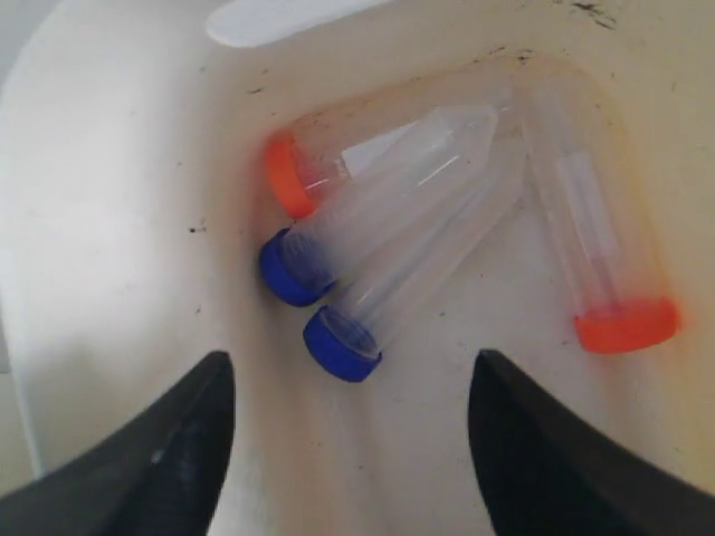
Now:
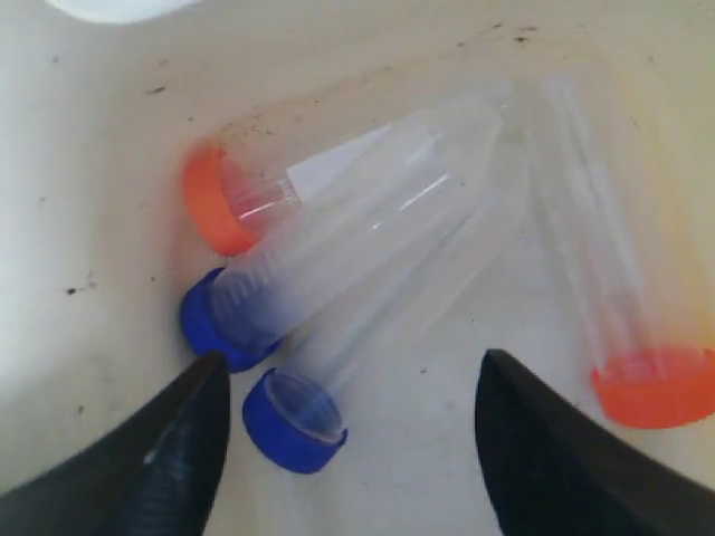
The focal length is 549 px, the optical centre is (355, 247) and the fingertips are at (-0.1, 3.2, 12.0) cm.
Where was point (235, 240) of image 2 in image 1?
[302, 205]
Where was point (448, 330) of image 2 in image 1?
[462, 283]
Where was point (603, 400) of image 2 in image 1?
[580, 337]
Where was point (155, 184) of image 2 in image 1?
[247, 161]
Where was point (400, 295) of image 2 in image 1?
[424, 253]
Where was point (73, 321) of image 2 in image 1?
[192, 253]
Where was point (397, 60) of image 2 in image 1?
[427, 72]
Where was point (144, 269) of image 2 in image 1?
[236, 224]
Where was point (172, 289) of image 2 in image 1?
[253, 242]
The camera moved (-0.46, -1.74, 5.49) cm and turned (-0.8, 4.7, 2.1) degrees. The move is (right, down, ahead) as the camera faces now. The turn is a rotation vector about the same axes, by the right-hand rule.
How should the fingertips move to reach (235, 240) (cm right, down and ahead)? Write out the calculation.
Same point in image 1: (302, 205)
Lens distortion: small
Corrected for the turn = (302, 205) rotated by (0.8, -4.7, -2.1) degrees = (254, 200)
Disparity in y = 200 - 240 = -40 px
Pixels from centre = 200 - 247 = -47 px
Depth = (focal length * move down - pixels from centre * move ahead) / disparity = (549 * (-1.74) - (-47) * 5.49) / (-40) = (-955.26 - (-258.03)) / (-40) = -697.23 / (-40) = 17.4 cm
Right of the camera = (x - centre x) * depth / focal length = (235 - 355) * 17.4 / 549 = -3.8 cm
Down from the camera = (y - centre y) * depth / focal length = (240 - 247) * 17.4 / 549 = -0.2 cm
From the fingertips = (right, down, depth) - fingertips = (-3.8, -0.2, 17.4) - (-0.1, 3.2, 12.0) = (-3.7, -3.4, 5.4) cm
Would closing now pinch that exact spot? no
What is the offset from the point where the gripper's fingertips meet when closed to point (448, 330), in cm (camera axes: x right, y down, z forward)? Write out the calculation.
Same point in image 1: (462, 283)
Lens distortion: small
Corrected for the turn = (462, 283) rotated by (0.8, -4.7, -2.1) degrees = (417, 272)
Disparity in y = 272 - 330 = -58 px
Pixels from centre = 272 - 247 = 25 px
Depth = (focal length * move down - pixels from centre * move ahead) / disparity = (549 * (-1.74) - 25 * 5.49) / (-58) = (-955.26 - 137.25) / (-58) = -1092.51 / (-58) = 18.8 cm
Right of the camera = (x - centre x) * depth / focal length = (448 - 355) * 18.8 / 549 = 3.2 cm
Down from the camera = (y - centre y) * depth / focal length = (330 - 247) * 18.8 / 549 = 2.8 cm
From the fingertips = (right, down, depth) - fingertips = (3.2, 2.8, 18.8) - (-0.1, 3.2, 12.0) = (3.3, -0.4, 6.8) cm
Would closing now pinch that exact spot? no
